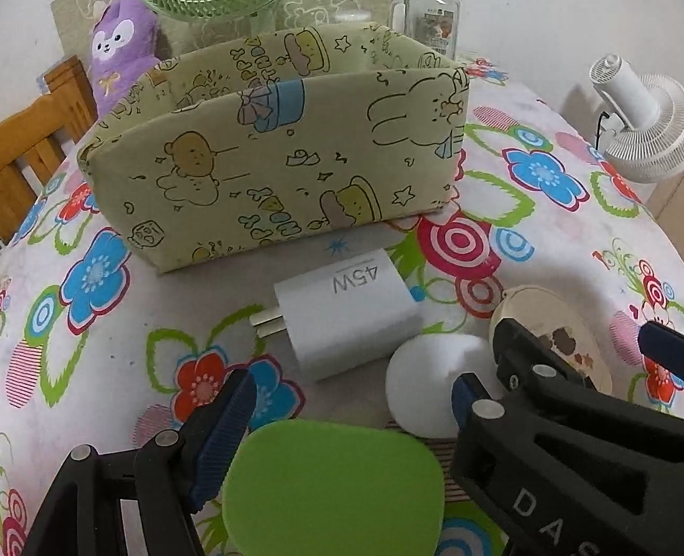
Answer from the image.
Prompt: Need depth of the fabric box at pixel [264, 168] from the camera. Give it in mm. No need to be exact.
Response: 140

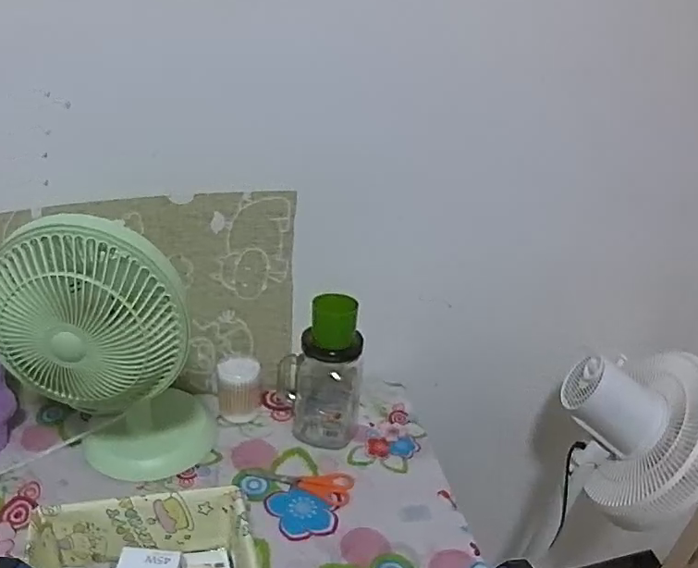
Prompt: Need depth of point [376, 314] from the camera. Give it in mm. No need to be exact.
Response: 795

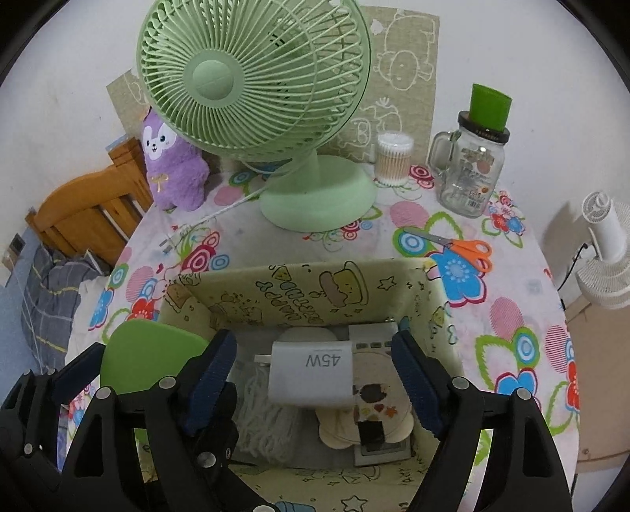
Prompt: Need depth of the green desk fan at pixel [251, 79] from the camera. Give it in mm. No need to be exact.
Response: 124

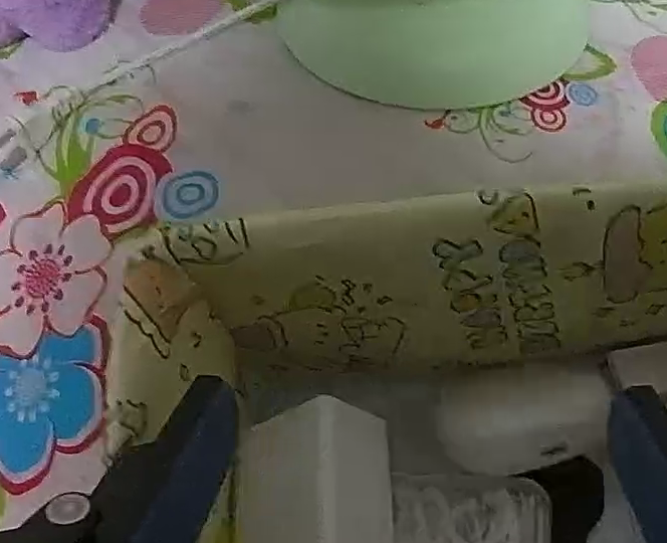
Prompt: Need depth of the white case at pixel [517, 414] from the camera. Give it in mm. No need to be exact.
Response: 192

